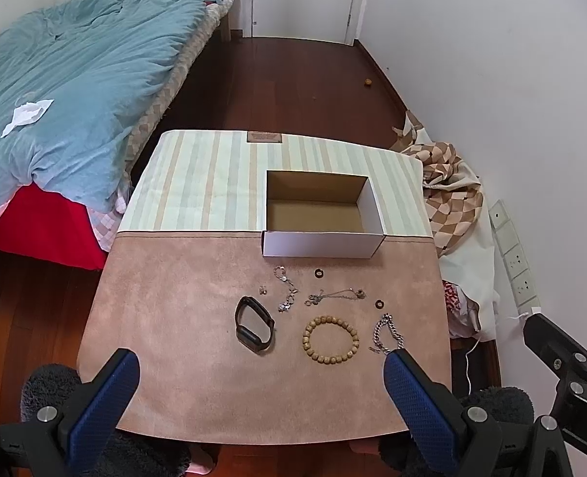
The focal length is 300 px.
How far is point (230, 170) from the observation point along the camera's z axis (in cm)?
55.3

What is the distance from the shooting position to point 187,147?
0.578 metres

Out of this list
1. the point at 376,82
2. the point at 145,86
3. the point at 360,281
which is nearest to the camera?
the point at 360,281

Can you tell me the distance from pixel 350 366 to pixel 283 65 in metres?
1.931

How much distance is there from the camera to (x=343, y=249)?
1.484 ft

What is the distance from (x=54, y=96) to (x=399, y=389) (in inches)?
28.11

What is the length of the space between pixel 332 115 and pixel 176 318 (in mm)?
1376

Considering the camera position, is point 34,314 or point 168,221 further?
point 34,314

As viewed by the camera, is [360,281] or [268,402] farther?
[360,281]

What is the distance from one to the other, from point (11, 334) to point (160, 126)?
114.2cm

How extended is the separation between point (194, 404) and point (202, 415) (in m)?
0.017

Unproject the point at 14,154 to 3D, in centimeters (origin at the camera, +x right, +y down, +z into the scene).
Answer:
(-51.0, -17.7, 35.6)

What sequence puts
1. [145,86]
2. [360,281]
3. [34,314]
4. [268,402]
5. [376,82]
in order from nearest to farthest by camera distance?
[268,402] < [360,281] < [145,86] < [34,314] < [376,82]

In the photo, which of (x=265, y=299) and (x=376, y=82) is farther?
(x=376, y=82)

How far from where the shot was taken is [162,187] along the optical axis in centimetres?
51.4

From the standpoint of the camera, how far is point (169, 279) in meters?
0.417

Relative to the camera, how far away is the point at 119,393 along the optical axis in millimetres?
80

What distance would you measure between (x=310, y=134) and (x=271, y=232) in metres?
1.076

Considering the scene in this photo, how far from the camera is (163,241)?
17.79 inches

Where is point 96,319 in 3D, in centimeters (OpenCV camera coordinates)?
(-29.4, 11.7, 36.4)

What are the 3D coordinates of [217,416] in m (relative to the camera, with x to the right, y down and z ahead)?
(-0.093, 0.226, 0.322)

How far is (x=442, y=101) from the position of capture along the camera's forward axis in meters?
1.136

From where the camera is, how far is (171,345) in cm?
36.4
